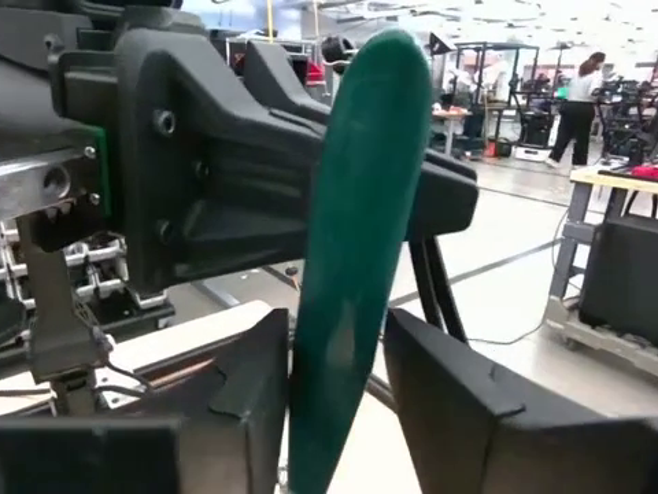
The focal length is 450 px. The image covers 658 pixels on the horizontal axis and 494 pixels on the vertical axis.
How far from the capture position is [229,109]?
0.310 ft

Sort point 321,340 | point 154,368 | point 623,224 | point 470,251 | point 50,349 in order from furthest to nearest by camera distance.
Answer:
1. point 470,251
2. point 623,224
3. point 154,368
4. point 50,349
5. point 321,340

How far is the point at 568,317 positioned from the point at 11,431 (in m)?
2.906

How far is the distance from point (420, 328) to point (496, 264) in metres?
3.799

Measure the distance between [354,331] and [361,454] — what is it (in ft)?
1.747

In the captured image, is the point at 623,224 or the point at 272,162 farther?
the point at 623,224

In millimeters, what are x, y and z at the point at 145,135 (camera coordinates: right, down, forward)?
(-38, -23, 89)

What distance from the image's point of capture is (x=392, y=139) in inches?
2.69

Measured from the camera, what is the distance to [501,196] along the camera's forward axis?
5232mm

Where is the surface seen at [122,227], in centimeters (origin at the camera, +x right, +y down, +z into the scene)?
(-5.0, -0.5, 10.2)

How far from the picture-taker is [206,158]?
4.16 inches

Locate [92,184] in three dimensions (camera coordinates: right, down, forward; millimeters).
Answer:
(-53, -14, 94)

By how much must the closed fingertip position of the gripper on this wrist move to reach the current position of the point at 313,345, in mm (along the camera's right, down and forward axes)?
(-4, 0, -22)

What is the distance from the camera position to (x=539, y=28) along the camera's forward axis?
206.91 inches

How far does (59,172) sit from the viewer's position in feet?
0.279

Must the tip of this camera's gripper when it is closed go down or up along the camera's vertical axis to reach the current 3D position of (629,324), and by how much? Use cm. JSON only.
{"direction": "down", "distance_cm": 38.7}

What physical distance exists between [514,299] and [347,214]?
129.99 inches

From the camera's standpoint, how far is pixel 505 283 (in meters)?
3.335

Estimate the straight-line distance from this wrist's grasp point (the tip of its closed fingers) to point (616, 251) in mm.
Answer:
2761

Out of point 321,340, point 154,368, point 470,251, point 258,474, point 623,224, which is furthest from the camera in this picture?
point 470,251

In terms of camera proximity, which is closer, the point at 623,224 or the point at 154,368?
the point at 154,368

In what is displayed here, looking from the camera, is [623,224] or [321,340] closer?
[321,340]

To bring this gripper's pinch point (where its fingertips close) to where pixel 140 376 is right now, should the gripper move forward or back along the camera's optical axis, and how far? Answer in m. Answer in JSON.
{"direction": "forward", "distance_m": 0.521}

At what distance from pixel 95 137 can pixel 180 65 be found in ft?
0.078

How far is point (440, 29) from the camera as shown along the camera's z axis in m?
5.589

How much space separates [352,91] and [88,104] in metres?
0.060

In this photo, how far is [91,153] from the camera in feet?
0.293
